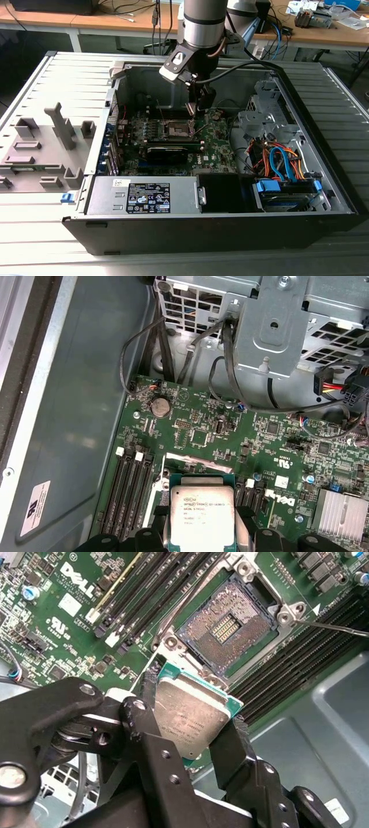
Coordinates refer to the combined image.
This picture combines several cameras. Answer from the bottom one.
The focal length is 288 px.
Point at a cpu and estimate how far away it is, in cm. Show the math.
Location: (193, 714)
Endpoints: (156, 684), (216, 735)
Size in the image = √((216 − 156)² + (735 − 684)²) = 79 px
Real size ≈ 4.1 cm
Depth = focal length × real size / size in the image = 288 × 4.1 / 79 = 14.9 cm
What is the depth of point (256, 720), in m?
0.26
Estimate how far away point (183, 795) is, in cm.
7.6
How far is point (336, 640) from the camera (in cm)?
21.9
